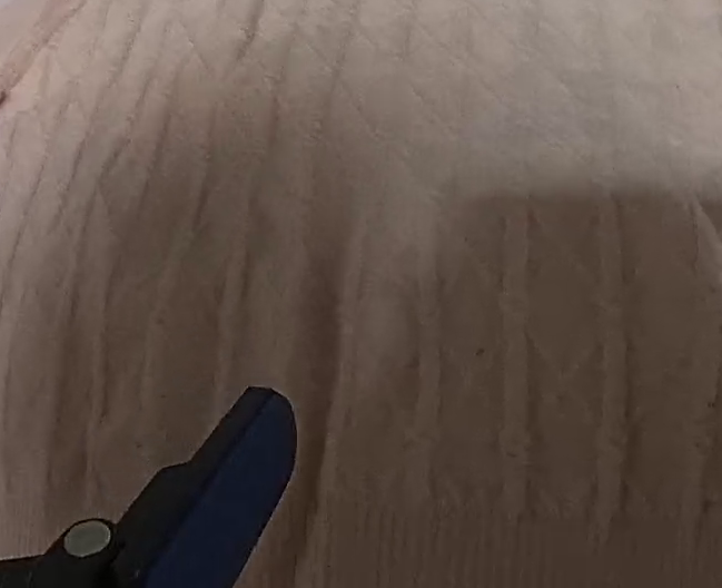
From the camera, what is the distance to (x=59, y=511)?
0.22 metres

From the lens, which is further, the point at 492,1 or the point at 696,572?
the point at 492,1

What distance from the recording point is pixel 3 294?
277mm

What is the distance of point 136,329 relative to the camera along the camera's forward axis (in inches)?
9.41

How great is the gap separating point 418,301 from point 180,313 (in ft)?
0.28

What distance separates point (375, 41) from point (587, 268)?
0.431ft

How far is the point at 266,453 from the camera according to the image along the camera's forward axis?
0.364ft

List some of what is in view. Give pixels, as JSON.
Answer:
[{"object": "beige cable-knit sweater", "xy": [438, 117]}]

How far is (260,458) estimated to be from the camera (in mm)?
109

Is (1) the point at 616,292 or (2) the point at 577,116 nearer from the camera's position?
(1) the point at 616,292

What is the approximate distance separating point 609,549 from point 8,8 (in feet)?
1.57

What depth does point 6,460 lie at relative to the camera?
235 mm

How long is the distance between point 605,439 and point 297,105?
0.547 feet

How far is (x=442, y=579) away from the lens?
166mm

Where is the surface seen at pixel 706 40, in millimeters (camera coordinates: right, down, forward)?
(126, -94, 219)

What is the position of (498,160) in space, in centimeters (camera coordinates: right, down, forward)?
(4.5, -4.3, 21.8)

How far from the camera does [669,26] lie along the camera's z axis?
22.8 cm

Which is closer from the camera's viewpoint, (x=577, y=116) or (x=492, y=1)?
(x=577, y=116)
